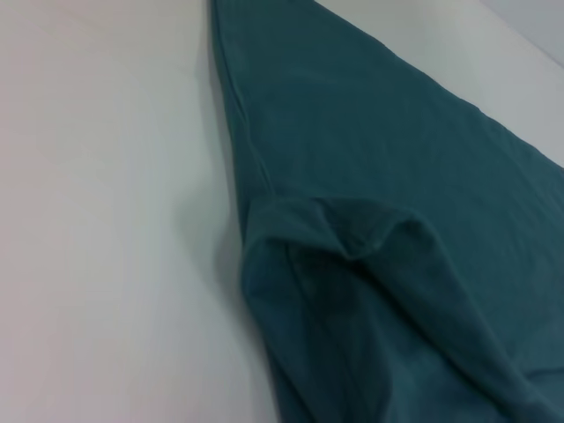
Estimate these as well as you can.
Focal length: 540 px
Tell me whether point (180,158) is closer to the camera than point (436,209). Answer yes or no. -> yes
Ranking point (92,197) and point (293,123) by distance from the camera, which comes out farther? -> point (293,123)
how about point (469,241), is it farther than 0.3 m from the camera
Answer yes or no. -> yes
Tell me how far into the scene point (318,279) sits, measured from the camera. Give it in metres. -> 0.265
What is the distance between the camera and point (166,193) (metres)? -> 0.252
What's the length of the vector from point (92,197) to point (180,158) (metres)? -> 0.057
